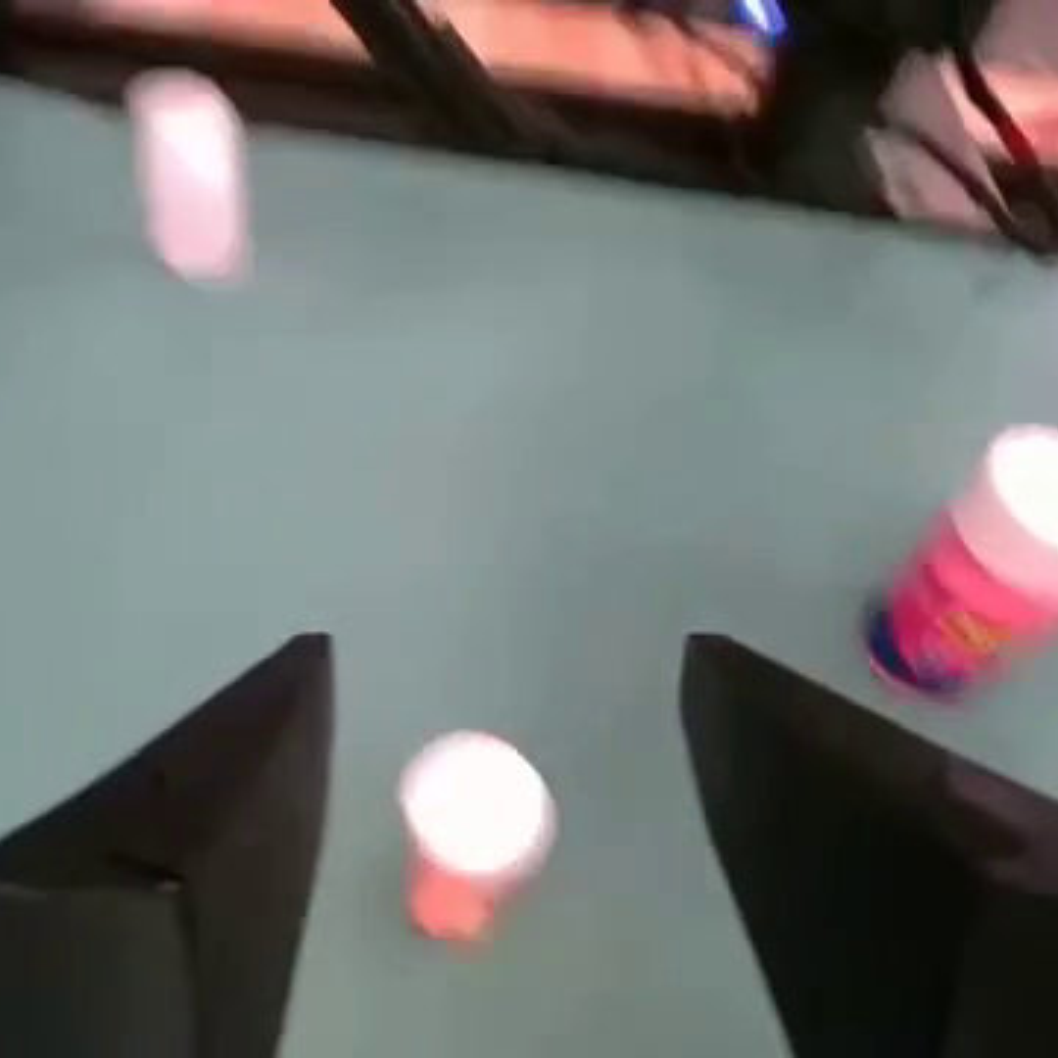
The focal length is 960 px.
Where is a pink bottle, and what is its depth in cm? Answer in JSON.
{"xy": [1000, 565], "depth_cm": 22.5}
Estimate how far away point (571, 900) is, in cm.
22.7
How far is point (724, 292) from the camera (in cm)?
37.1
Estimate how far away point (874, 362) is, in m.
0.354
